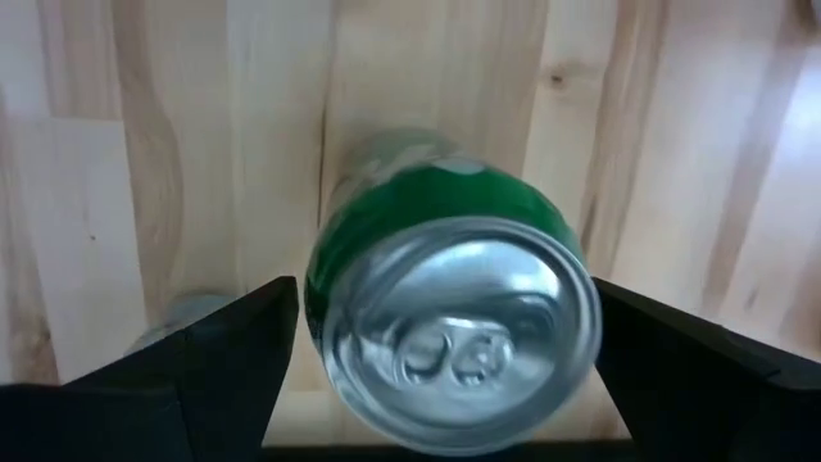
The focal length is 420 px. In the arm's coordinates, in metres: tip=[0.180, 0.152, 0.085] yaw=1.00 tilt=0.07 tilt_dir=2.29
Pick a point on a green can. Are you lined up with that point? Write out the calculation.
Green can: pixel (448, 309)
Going straight down, the gripper lands at: (450, 300)
Offset right in the picture ≈ -0.004 m
Offset up in the picture ≈ 0.013 m (measured in the arm's xy plane; from this camera angle, the point appears below the landing spot)
Picture right, in the arm's axes = (cos(yaw), sin(yaw)) = (cos(1.00), sin(1.00)) = (0.540, 0.841)
Picture up, in the arm's axes = (-sin(yaw), cos(yaw)) = (-0.841, 0.540)
Move = offset right × picture right + offset up × picture up = -0.004 × (0.540, 0.841) + 0.013 × (-0.841, 0.540) = (-0.013, 0.004) m
New position = tip + move = (0.180, 0.152) + (-0.013, 0.004) = (0.167, 0.156) m
Length of the move = √((-0.013)² + 0.004²) = 0.014 m
Lined up (within 0.02 m)? 0.014 < 0.02, so yes
